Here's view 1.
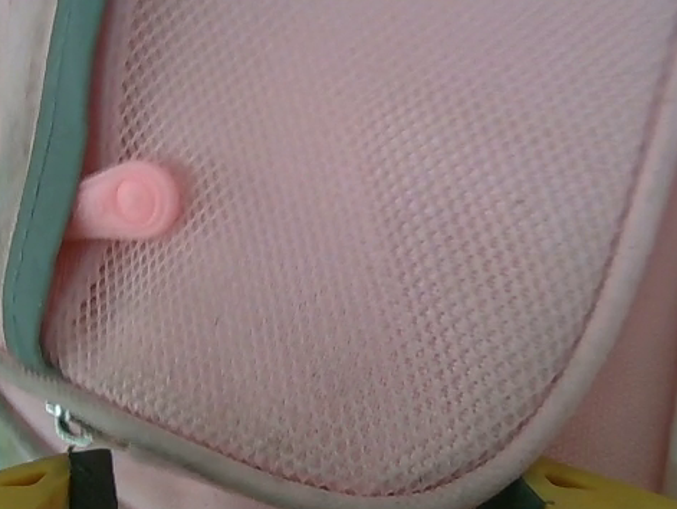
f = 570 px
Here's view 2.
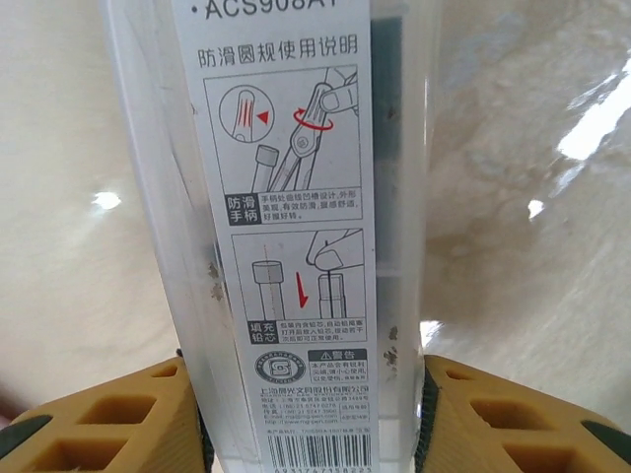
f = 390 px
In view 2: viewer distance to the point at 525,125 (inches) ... 3
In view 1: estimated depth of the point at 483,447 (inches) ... 3
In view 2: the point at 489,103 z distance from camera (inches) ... 3
